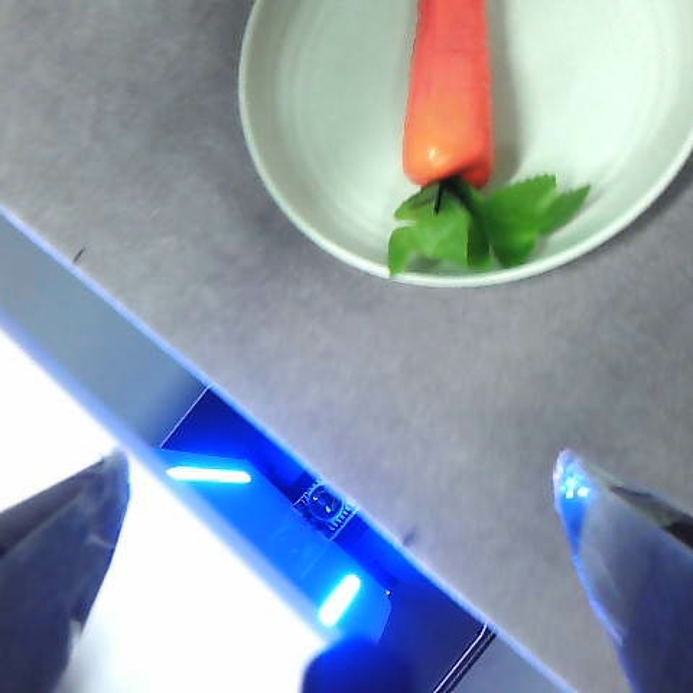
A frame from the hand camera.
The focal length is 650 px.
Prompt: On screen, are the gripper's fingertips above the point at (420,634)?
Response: Yes

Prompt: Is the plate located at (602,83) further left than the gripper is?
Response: No

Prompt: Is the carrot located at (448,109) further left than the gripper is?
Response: No

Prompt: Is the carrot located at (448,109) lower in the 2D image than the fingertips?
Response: No

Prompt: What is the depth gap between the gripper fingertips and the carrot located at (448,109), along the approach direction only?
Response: 161 mm

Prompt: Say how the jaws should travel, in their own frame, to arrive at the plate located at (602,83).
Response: 110 mm to the right / 76 mm up / 186 mm forward

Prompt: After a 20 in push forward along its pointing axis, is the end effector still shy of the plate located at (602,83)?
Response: No

